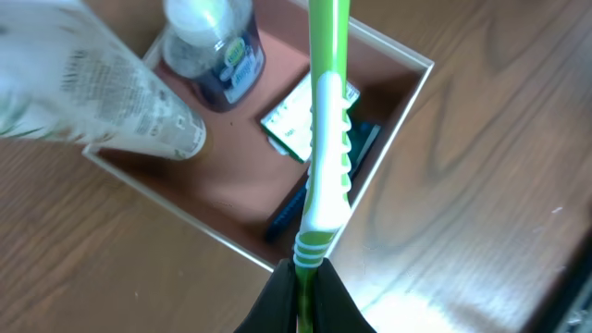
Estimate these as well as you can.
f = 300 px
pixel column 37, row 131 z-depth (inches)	5.2
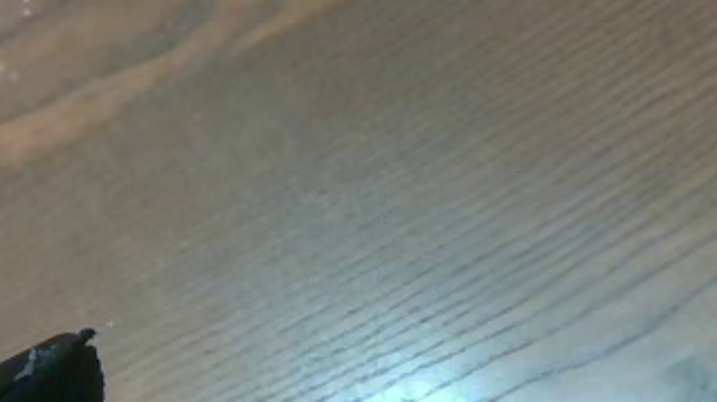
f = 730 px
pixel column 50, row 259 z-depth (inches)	12.1
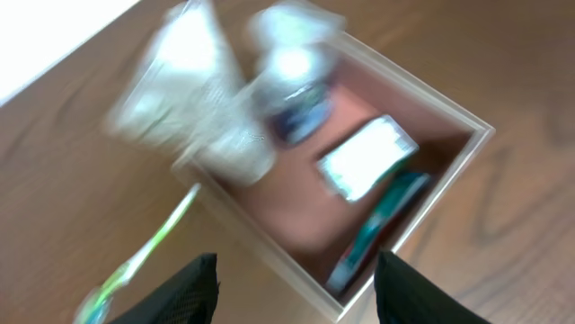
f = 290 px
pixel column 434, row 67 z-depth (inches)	14.0
